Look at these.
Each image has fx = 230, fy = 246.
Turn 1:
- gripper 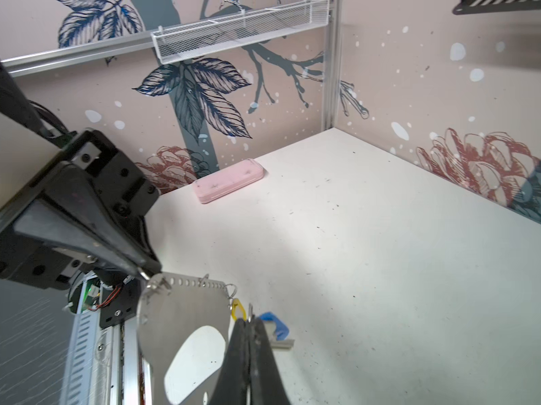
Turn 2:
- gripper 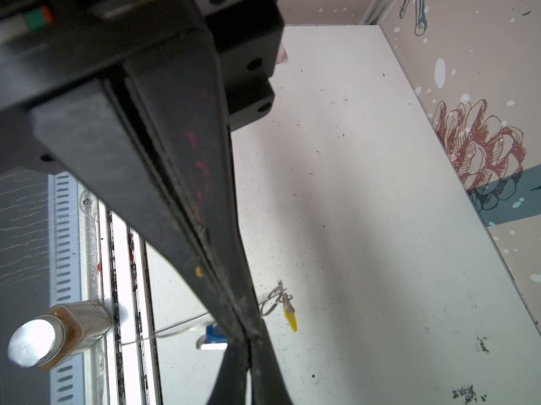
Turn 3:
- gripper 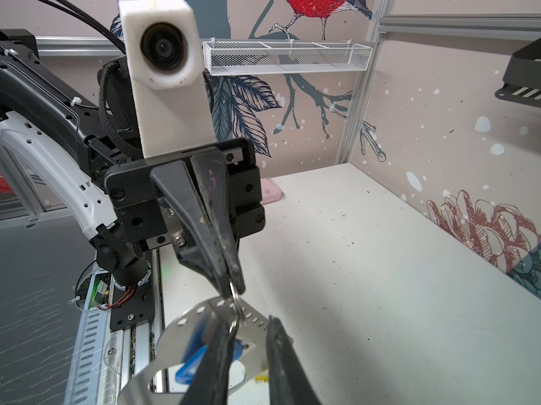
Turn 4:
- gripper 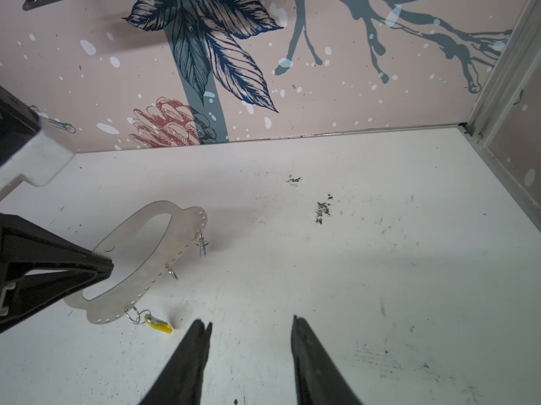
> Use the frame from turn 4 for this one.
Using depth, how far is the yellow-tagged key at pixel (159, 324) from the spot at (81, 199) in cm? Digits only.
40.7
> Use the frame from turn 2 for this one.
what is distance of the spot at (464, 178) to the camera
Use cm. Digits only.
61.4
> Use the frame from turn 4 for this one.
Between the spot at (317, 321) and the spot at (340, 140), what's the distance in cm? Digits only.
37.7
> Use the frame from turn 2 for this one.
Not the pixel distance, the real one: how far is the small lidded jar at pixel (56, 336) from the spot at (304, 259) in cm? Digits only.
35.3
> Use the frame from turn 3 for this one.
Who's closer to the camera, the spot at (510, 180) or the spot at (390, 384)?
spot at (390, 384)
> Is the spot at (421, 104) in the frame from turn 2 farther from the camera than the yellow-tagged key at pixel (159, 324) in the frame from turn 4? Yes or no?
Yes.
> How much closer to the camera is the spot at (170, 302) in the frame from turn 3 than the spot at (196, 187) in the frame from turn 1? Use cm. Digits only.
20.9
